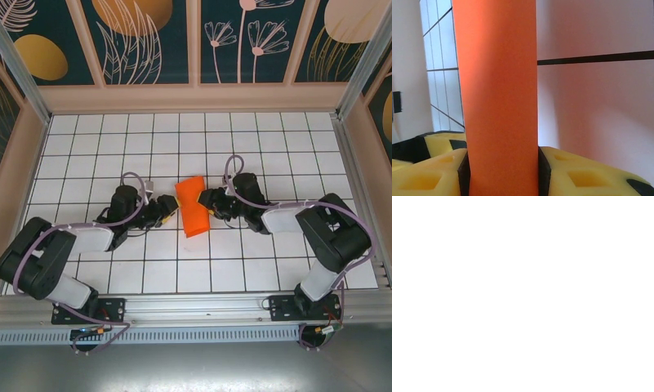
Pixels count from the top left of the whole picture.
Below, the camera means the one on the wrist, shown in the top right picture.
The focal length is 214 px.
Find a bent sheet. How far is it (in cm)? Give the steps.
Location: (496, 55)
Opposite edges: (460, 78), (536, 76)
Size in the image = √((536 − 460)² + (78 − 76)²) = 76 px
Physical size ≈ 2.6 cm
Depth = focal length × physical size / size in the image = 214 × 2.6 / 76 = 7.3 cm
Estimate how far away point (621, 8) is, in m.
0.107
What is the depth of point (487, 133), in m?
0.070
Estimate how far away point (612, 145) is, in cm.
12.0
